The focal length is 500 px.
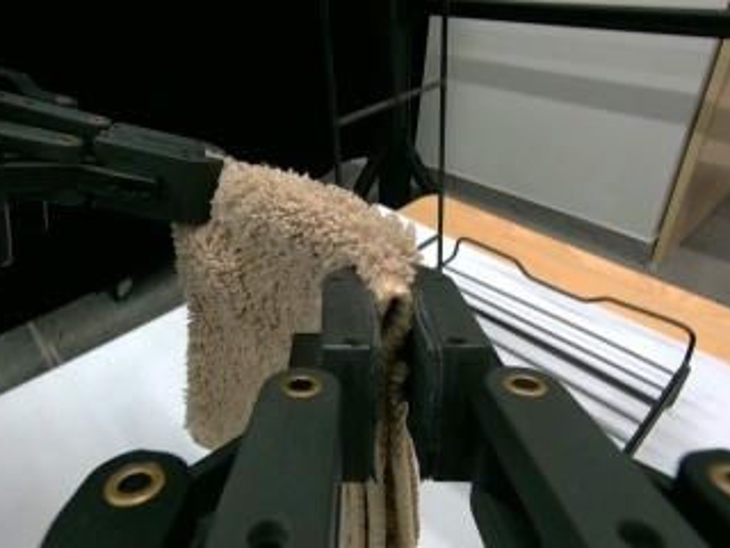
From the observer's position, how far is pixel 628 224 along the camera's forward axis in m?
1.452

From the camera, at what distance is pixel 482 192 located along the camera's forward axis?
69.39 inches

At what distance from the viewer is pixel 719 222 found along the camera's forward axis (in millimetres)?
1609

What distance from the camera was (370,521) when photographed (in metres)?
0.099

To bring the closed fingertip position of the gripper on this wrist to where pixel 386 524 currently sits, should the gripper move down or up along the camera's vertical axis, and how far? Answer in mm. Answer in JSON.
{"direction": "down", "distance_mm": 43}

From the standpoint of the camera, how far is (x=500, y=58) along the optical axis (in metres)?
1.501

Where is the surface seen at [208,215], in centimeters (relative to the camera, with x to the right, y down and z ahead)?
(-5.3, -2.0, 16.7)

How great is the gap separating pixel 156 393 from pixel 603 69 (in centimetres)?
136.4

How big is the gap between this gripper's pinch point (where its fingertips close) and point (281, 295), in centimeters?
5.1

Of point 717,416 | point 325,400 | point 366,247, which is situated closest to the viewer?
point 325,400

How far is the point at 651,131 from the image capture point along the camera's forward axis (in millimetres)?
1295

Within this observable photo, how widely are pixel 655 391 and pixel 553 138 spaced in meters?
1.289

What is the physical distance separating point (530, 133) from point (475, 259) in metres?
1.187

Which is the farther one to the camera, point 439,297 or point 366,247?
point 366,247

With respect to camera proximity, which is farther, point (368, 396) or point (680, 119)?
point (680, 119)

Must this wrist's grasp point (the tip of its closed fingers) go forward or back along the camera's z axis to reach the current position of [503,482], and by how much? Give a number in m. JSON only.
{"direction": "back", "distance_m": 0.046}

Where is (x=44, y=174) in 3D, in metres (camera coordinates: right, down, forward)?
(-0.097, -0.030, 0.144)

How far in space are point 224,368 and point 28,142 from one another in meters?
0.097

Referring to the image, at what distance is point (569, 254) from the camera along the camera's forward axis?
1.742 feet

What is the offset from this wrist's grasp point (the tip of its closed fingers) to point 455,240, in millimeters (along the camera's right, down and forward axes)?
(92, -42, 420)

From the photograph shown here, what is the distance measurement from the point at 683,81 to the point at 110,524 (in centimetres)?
146.6

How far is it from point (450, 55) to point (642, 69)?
0.589 m

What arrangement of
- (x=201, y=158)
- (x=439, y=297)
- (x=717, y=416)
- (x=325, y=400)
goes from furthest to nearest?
1. (x=717, y=416)
2. (x=201, y=158)
3. (x=439, y=297)
4. (x=325, y=400)

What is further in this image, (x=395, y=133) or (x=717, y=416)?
(x=395, y=133)

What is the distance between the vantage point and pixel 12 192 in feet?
0.478

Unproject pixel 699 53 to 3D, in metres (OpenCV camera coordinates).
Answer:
(0.755, -0.498, 1.151)

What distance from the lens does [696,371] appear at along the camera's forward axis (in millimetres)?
373
